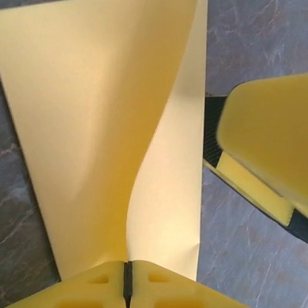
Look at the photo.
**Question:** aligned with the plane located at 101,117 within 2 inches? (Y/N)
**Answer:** Y

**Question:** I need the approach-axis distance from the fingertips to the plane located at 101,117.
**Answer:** roughly 0.8 inches

